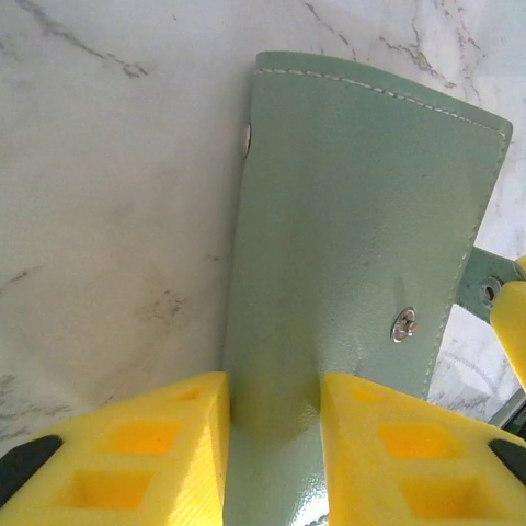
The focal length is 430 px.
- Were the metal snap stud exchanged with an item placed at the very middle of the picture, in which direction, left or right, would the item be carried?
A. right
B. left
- A. right
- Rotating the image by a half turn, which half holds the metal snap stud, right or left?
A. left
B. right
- A. left
